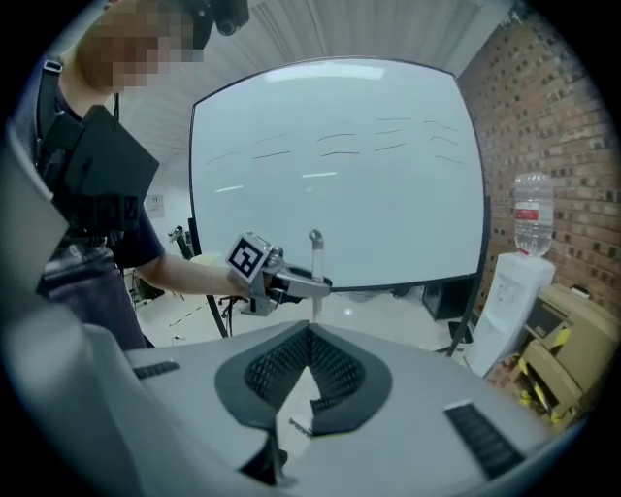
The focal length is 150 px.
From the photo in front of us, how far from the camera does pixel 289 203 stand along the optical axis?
441 mm

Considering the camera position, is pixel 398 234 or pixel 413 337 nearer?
pixel 398 234

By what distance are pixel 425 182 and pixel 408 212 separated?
0.366 feet

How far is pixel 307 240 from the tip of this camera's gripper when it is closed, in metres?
0.352

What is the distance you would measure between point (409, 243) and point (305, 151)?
0.430m

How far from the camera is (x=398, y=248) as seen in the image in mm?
409

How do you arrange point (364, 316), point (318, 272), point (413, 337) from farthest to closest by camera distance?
point (364, 316) > point (413, 337) > point (318, 272)

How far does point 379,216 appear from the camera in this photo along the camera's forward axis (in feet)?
1.321

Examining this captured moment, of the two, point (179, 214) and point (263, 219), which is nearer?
point (263, 219)

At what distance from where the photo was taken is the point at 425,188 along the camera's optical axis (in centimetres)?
36.2

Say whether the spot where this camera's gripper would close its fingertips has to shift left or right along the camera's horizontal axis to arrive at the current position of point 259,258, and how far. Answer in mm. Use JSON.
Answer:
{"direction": "left", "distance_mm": 77}

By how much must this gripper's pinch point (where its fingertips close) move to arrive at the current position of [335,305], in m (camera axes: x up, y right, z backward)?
(-0.673, 0.326, -1.626)

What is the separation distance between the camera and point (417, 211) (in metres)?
0.379

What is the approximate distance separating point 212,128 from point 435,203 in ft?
2.835

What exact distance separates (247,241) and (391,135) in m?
0.503

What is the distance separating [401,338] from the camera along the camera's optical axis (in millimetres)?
1097

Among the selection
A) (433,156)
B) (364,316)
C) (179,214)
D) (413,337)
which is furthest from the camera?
(179,214)

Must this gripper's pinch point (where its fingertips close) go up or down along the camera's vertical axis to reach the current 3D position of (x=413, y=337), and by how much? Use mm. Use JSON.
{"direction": "down", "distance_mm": 794}

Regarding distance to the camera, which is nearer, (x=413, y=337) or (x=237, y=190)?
(x=237, y=190)

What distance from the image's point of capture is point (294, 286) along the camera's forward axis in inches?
10.04

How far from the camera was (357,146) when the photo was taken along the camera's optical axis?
0.375 meters

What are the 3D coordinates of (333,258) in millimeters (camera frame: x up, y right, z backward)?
(-36, 73, -447)

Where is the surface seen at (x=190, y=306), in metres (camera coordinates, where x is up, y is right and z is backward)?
(-0.890, -1.790, -1.747)

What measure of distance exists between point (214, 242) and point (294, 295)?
43.6cm

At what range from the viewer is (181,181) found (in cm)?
247.6

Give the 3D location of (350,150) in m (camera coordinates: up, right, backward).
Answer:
(0.288, 0.123, -0.382)

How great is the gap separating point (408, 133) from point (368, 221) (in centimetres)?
32.5
